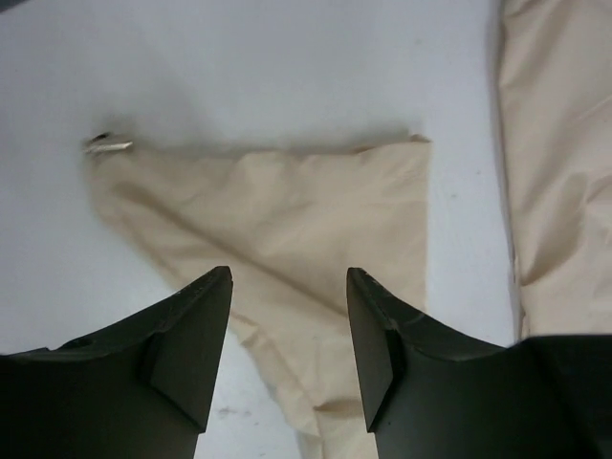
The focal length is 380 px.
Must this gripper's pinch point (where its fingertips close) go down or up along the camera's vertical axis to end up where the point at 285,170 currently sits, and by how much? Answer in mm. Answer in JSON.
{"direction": "up", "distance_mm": 55}

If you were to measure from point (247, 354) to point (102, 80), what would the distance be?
0.623 ft

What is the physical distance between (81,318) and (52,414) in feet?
0.702

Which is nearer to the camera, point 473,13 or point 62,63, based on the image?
point 62,63

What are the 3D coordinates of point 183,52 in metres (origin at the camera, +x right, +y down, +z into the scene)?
(-0.067, -0.098, 0.199)

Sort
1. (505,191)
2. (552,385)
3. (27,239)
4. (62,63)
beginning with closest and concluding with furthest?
(552,385), (62,63), (27,239), (505,191)

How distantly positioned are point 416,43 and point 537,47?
0.265 feet

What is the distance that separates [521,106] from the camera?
0.242m

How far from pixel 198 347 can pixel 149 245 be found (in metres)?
0.141

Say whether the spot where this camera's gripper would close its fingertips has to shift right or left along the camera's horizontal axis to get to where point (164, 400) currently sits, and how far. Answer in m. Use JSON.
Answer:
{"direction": "left", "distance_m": 0.025}

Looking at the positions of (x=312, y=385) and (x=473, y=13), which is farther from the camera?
(x=312, y=385)

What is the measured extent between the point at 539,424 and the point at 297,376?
0.255 metres

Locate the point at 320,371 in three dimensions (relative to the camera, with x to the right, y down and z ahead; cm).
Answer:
(0.9, 10.1, 27.7)

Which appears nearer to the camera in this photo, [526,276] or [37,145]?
[37,145]

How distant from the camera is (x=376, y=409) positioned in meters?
0.096

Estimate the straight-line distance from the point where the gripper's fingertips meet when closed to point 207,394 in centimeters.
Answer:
5.4

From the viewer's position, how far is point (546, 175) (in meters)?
0.262

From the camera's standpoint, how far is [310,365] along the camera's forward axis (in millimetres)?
274

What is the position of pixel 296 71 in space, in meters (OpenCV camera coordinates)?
(-0.007, -0.094, 0.213)

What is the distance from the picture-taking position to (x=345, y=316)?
26.6cm

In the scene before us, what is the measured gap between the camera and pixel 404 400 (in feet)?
0.232

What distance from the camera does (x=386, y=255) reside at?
259 mm

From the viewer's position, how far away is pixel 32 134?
197 mm

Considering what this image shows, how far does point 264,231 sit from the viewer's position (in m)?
0.237

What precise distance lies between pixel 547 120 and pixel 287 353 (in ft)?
0.783

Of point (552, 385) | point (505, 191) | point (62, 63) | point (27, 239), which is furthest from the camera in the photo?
point (505, 191)

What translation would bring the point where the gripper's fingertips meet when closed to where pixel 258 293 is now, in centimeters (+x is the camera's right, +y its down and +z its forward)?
(-2.7, 2.2, 9.9)
